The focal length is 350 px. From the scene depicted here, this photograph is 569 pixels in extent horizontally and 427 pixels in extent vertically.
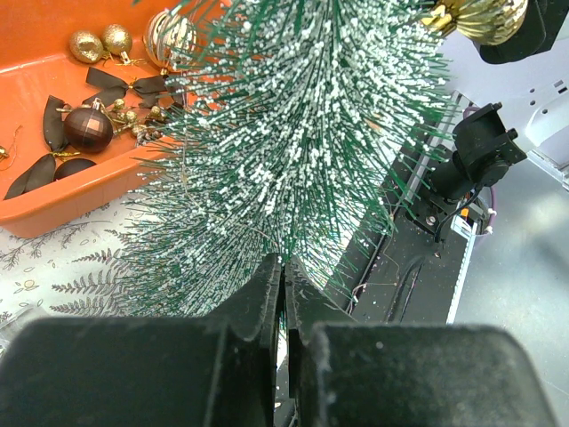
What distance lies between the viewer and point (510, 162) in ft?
1.50

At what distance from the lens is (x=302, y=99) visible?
0.384 feet

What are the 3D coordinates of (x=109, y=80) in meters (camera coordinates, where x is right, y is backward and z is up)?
(-0.222, -0.433, 0.172)

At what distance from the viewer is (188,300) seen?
7.24 inches

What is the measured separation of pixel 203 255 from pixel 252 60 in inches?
3.62

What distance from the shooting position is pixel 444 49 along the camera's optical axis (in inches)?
28.28

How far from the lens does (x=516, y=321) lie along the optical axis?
19.22 inches

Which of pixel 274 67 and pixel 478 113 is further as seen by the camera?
pixel 478 113

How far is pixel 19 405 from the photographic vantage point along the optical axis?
0.097 ft

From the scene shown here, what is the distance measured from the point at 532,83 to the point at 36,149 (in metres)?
0.84

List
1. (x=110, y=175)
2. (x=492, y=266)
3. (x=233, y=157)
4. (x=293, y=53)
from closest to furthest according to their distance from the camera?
1. (x=293, y=53)
2. (x=233, y=157)
3. (x=110, y=175)
4. (x=492, y=266)

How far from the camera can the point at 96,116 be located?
37.3 cm

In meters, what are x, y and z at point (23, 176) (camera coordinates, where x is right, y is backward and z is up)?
(-0.268, -0.351, 0.041)

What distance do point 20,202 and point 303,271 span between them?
23.5cm

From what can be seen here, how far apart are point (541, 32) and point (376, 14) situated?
0.829ft

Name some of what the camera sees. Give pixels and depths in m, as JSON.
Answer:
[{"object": "dark red bauble", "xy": [87, 126], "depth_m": 0.366}]

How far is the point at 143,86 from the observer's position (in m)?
0.45

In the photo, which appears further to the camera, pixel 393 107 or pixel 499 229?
pixel 499 229
